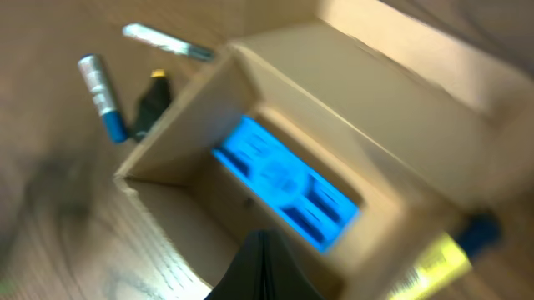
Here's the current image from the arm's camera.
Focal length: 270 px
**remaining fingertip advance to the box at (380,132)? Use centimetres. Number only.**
9.7

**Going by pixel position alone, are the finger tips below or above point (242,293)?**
above

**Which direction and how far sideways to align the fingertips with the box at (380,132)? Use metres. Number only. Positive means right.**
0.077

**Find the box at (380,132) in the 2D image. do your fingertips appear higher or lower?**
lower

